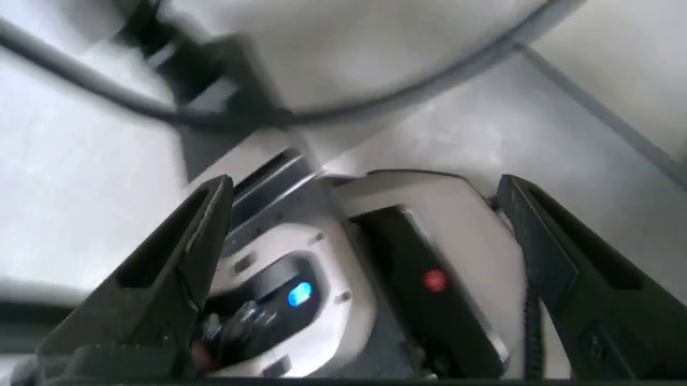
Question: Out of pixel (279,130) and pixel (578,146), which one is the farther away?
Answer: pixel (578,146)

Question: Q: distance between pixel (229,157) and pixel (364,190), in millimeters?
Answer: ~291 mm

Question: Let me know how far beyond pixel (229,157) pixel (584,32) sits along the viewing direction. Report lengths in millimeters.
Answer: ~160 mm

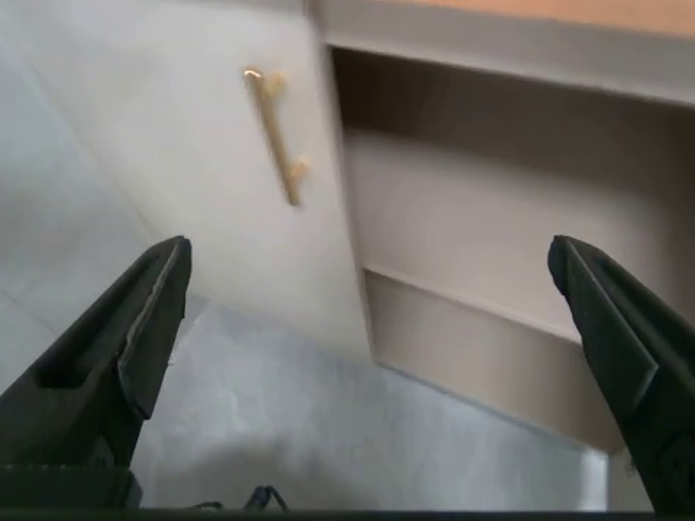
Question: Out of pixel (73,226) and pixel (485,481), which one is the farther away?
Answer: pixel (485,481)

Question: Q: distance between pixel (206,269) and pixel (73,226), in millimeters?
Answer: ~214 mm

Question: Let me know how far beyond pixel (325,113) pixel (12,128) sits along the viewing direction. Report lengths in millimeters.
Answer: ~171 mm

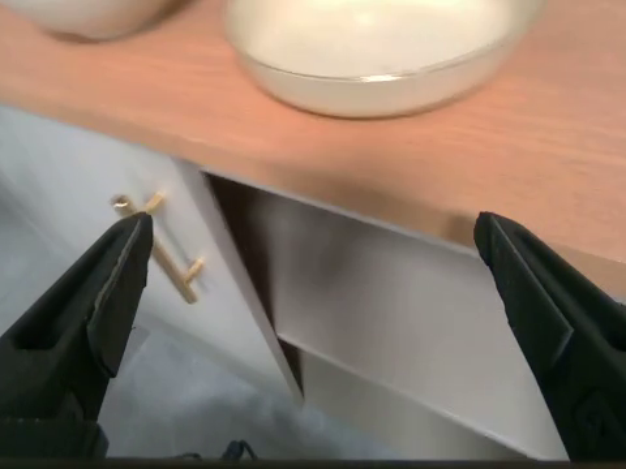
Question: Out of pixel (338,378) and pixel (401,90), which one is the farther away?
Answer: pixel (338,378)

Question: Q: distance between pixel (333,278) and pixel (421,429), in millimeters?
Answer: ~335 mm

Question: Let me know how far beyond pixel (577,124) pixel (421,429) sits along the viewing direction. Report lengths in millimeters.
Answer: ~503 mm

